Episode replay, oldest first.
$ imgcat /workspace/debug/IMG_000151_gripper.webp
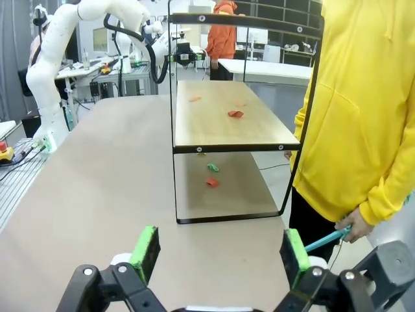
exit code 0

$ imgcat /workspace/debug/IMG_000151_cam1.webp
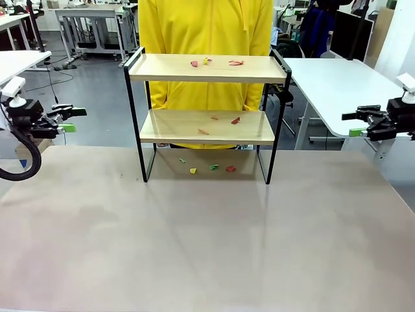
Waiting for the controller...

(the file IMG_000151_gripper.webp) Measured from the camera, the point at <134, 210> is 45.0 centimetres away.
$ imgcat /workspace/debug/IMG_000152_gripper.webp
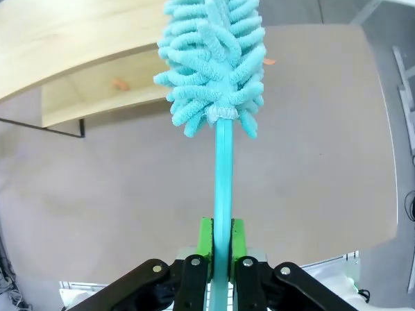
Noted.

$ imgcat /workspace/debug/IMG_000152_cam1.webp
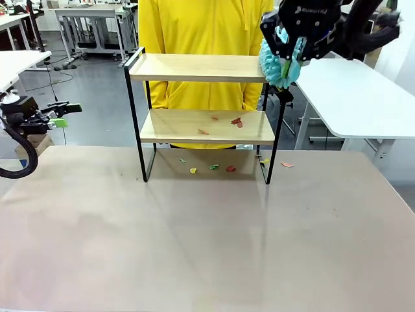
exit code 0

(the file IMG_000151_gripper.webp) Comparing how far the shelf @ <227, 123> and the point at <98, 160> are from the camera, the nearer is the shelf @ <227, 123>.
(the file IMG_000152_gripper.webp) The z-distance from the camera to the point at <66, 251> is 63.2 centimetres.
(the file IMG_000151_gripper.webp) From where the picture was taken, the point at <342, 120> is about 48.1 centimetres away.
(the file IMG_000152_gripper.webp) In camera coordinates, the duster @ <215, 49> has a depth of 15.1 centimetres.
